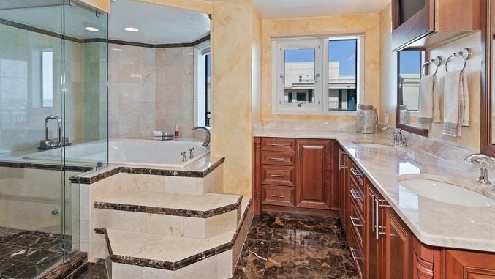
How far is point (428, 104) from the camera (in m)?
1.60
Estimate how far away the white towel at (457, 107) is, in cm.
136.0
